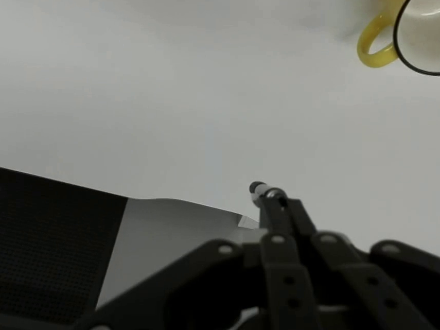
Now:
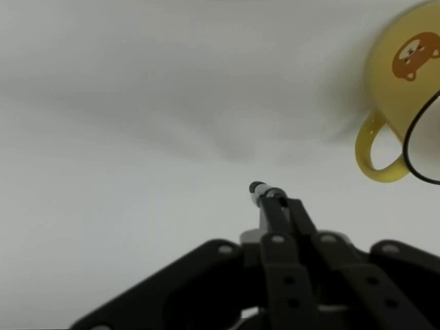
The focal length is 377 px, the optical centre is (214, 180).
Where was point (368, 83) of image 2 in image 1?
out of view
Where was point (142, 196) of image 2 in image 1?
[165, 51]
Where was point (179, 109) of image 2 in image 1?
out of view
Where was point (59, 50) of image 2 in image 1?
out of view
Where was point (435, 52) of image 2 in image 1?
out of view
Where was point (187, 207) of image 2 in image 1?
[200, 73]
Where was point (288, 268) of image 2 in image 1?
on the gripper
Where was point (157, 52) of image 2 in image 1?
out of view
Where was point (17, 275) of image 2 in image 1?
[38, 109]
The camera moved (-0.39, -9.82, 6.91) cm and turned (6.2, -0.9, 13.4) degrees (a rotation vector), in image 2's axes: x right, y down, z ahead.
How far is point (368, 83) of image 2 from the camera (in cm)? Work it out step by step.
Match in image 1: out of view, so can't triangulate
Estimated depth ≈ 27.7 cm
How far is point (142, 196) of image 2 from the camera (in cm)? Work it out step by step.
Match in image 1: (165, 51)
Lens distortion: small
Corrected for the turn = (165, 51) rotated by (-6.2, 0.9, -13.4) degrees = (149, 109)
Disparity in y = 109 - 196 = -87 px
Pixels from centre = 109 - 180 = -71 px
Depth = (focal length × move down - pixels from centre × move ahead) / disparity = (377 × (-9.82) - (-71) × 6.91) / (-87) = (-3702.14 - (-490.61)) / (-87) = -3211.53 / (-87) = 36.9 cm
